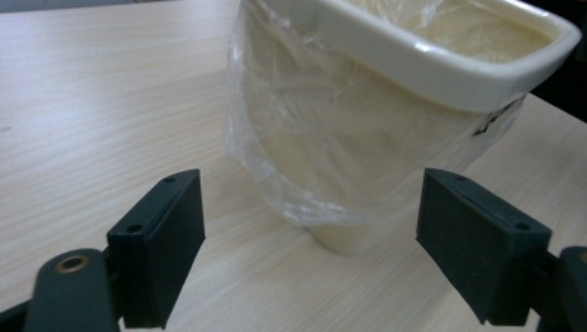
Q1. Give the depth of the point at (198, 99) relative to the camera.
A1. 30.8 centimeters.

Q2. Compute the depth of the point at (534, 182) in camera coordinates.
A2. 33.2 centimeters.

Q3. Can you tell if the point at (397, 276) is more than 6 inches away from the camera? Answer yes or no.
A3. Yes.

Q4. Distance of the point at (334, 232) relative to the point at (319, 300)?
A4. 4.4 centimeters.

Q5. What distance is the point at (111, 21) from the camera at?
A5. 37.9 centimeters.

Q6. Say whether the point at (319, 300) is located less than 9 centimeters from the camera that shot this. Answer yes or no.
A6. No.

